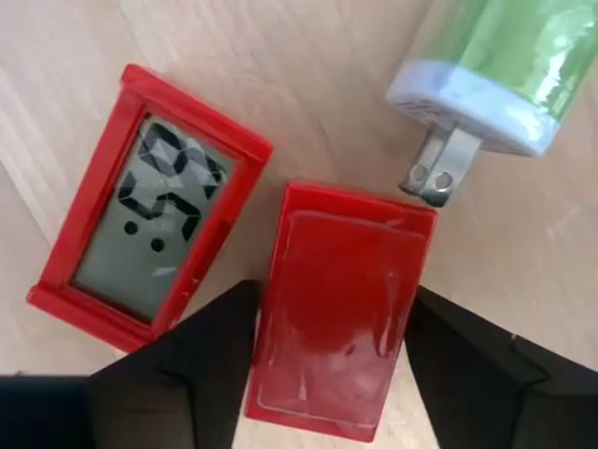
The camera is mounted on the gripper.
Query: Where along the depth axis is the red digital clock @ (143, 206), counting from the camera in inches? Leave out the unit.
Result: 4
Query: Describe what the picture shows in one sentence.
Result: A gripper's dark fingers are around a plain red rectangular object on a light wooden surface, with a red-framed digital display to its left and a green and white object with a metal prong at the upper right.
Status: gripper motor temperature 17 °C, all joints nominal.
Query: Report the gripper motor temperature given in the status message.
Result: The gripper motor temperature is 17 °C.
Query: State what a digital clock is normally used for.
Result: It is normally used for telling the time.
